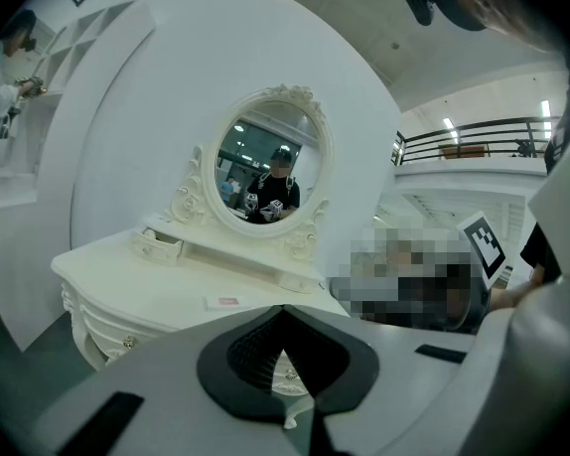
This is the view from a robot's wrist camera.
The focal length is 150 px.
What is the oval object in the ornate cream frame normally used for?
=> Looking at your reflection
Checking: how far is the spot at pixel x=179, y=317 from my camera right now (cm)?
=> 24.9 cm
Depth check: is the spot at pixel x=398, y=155 in front of the spot at x=157, y=244 from the camera's point of view? (Y/N)
=> N
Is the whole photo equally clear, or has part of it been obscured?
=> An area on the right is pixelated
How far does the spot at pixel x=199, y=150 lie from the point of view of this shot (cm)?
=> 51.3 cm
Find the distance between the spot at pixel x=250, y=106 and the camera. (in cm)
=> 54.0 cm
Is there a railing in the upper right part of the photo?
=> Yes, a dark railing runs along an upper level there.
